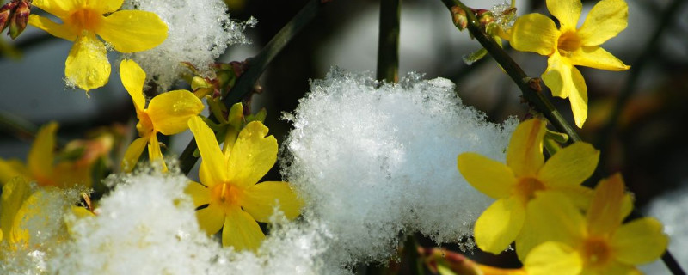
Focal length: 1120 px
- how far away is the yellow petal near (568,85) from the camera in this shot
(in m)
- Roughly 0.190 m.
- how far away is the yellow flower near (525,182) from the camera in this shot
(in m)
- Roughly 0.184 m.
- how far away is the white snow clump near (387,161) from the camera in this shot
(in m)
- Roughly 0.189 m.
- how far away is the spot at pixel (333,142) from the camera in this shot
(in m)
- Roughly 0.192 m.
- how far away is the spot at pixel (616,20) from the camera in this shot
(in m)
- Roughly 0.196 m.
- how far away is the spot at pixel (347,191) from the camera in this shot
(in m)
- Roughly 0.187 m.
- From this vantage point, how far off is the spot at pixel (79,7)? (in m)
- The camera is 0.191 m from the spot at pixel (79,7).
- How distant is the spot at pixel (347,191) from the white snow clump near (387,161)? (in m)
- About 0.008 m apart.
